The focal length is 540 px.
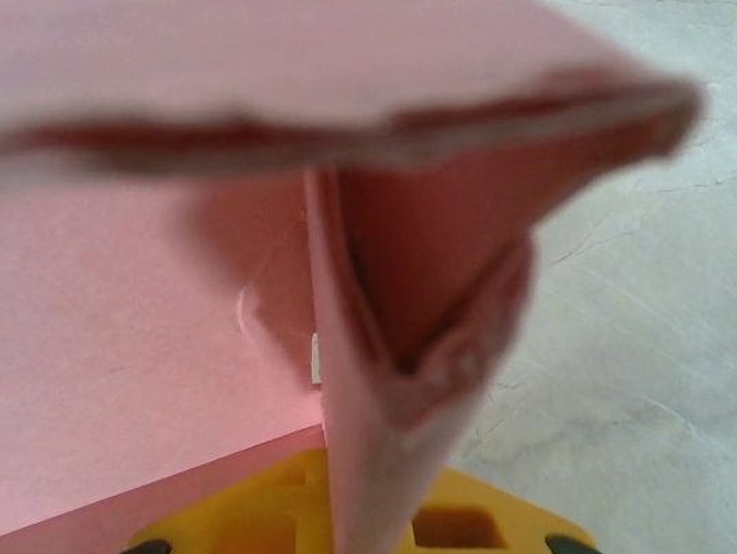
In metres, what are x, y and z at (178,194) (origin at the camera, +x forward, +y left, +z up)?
(0.122, 0.043, 0.019)

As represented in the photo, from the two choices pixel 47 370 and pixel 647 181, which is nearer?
pixel 47 370

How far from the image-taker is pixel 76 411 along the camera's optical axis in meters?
0.107

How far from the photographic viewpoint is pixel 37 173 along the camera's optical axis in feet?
0.374

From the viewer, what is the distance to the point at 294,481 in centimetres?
7.8

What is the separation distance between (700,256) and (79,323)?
6.58 inches

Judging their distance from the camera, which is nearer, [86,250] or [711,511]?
[86,250]

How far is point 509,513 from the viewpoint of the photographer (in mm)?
68

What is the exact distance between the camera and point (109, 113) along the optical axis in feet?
0.353

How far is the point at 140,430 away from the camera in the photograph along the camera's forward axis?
110 mm

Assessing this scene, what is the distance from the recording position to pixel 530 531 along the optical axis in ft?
0.211

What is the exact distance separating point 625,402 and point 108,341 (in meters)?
0.126

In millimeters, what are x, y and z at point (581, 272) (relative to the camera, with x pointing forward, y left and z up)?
(150, -58, 1)

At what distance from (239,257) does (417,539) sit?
0.243ft

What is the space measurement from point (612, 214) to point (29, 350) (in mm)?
153

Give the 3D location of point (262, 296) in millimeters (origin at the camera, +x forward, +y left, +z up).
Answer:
(123, 24, -4)

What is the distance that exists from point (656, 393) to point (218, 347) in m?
0.112

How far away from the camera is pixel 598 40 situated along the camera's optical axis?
179 mm

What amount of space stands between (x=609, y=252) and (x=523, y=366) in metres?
0.045

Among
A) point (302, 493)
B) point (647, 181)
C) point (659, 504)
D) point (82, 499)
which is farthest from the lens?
point (647, 181)

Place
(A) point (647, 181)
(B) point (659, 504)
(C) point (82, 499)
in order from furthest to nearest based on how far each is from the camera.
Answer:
(A) point (647, 181), (B) point (659, 504), (C) point (82, 499)

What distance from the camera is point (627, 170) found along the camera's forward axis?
16.6cm
